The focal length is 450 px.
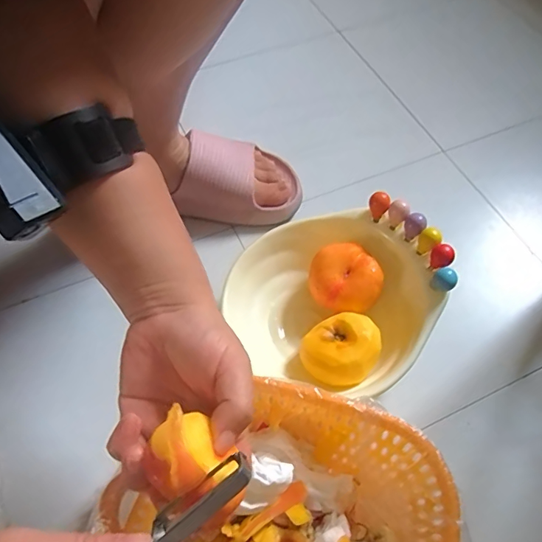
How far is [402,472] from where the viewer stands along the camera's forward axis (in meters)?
0.343

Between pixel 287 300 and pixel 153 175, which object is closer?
pixel 153 175

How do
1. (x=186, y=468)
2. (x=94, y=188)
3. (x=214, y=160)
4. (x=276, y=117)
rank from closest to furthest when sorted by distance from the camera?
(x=186, y=468) → (x=94, y=188) → (x=214, y=160) → (x=276, y=117)

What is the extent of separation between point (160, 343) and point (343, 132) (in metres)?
0.513

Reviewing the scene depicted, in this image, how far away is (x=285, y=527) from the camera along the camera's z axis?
33.2 cm

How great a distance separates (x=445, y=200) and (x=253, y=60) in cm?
40.7

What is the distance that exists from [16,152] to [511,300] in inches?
19.63

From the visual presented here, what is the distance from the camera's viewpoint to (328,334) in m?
0.403

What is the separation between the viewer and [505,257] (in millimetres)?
523

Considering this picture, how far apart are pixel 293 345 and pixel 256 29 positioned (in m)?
0.594

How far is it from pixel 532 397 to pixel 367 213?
24.1 centimetres

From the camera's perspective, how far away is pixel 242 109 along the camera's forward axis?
740 millimetres

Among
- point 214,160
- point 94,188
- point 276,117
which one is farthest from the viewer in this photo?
point 276,117

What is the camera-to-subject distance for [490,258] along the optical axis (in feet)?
1.746

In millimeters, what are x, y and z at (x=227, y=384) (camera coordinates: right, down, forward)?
(-24, 64, 253)

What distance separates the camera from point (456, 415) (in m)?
0.412

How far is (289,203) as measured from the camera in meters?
0.544

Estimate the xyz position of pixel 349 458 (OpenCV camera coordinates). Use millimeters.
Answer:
(67, 159, 369)

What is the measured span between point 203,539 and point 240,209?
33.8cm

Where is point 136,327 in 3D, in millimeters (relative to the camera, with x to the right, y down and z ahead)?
(-83, 36, 290)

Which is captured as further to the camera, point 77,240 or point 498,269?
point 498,269

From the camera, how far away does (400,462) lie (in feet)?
1.117

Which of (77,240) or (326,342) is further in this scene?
(326,342)
